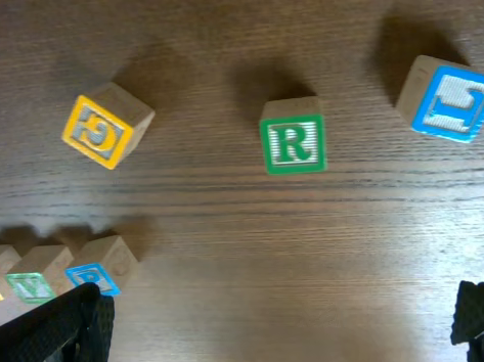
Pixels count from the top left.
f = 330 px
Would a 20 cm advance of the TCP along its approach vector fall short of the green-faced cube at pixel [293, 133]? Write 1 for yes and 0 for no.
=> 0
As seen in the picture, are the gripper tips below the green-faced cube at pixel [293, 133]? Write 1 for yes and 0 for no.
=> 1.
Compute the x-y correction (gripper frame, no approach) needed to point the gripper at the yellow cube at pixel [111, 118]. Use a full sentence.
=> Move the gripper 7.8 cm to the left and 3.2 cm up.
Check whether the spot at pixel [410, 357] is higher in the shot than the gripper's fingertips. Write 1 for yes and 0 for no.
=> 0.
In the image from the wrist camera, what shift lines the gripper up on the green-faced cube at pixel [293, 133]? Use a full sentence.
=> Aligning the claw with the green-faced cube at pixel [293, 133] in the gripper frame takes 1.3 cm to the right and 2.6 cm up.
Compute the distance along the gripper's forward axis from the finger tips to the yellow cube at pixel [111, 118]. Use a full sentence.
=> The forward distance from the fingertips along the gripper's pointing direction to the yellow cube at pixel [111, 118] is 9.2 cm.
